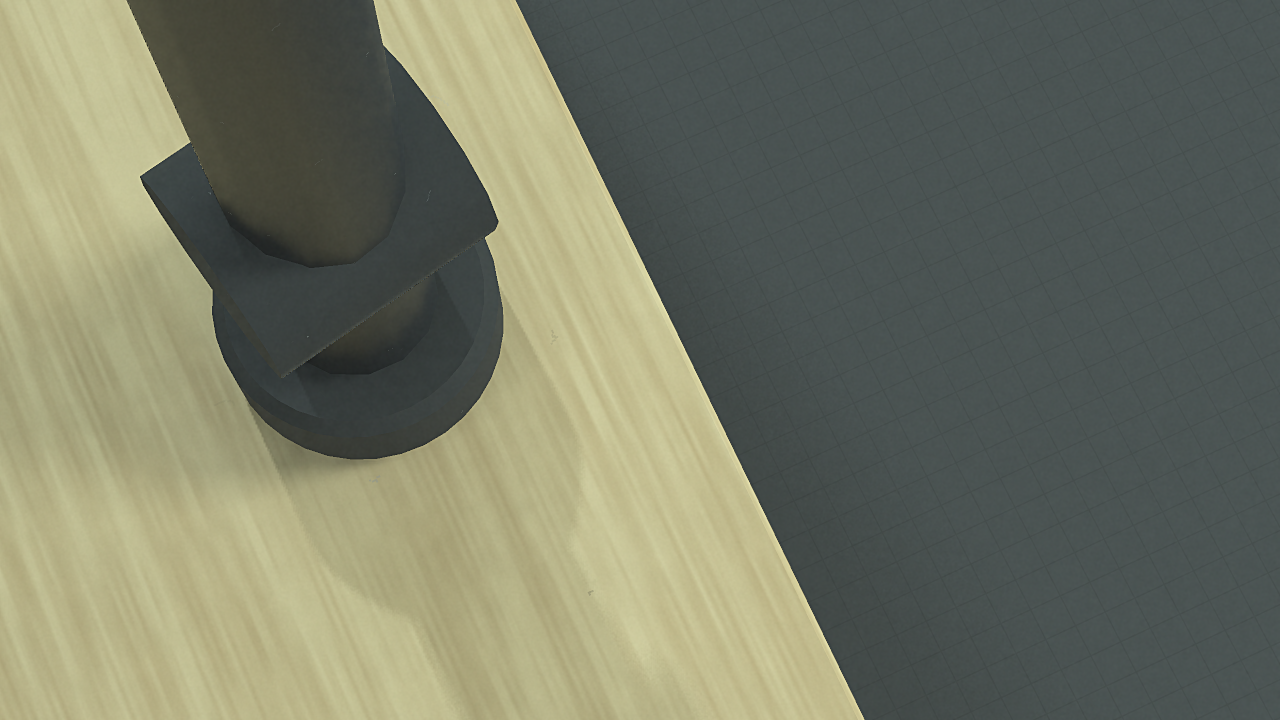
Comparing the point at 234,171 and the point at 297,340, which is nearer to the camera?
the point at 234,171

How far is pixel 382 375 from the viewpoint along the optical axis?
78.7 centimetres

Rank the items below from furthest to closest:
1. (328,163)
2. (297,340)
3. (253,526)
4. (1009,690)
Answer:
(1009,690) > (253,526) > (297,340) > (328,163)

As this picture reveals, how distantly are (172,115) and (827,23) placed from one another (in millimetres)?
963

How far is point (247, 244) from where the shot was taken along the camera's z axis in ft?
2.230

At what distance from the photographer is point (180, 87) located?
571 millimetres

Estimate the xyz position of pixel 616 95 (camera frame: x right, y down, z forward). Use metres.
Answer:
(-0.015, -0.173, 1.747)

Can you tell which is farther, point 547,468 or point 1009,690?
point 1009,690

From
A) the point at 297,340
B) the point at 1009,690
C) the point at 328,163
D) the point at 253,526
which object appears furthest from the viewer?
the point at 1009,690

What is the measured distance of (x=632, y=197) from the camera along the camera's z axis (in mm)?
1728

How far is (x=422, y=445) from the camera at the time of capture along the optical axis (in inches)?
31.99

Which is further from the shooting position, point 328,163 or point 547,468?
point 547,468

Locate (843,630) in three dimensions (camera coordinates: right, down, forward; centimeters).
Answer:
(12.6, 16.7, 164.9)

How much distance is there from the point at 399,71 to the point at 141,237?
17.6cm

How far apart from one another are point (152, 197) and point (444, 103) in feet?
0.511

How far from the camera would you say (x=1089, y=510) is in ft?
5.474

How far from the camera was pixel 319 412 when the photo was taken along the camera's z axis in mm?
784

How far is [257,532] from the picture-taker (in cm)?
81.0

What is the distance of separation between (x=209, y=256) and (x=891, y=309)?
41.84 inches

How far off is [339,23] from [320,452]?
0.280 metres

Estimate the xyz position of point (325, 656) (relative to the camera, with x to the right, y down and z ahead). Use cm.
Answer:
(-9.4, 8.9, 79.9)

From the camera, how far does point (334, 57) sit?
562 mm

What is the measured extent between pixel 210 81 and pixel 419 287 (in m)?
0.206
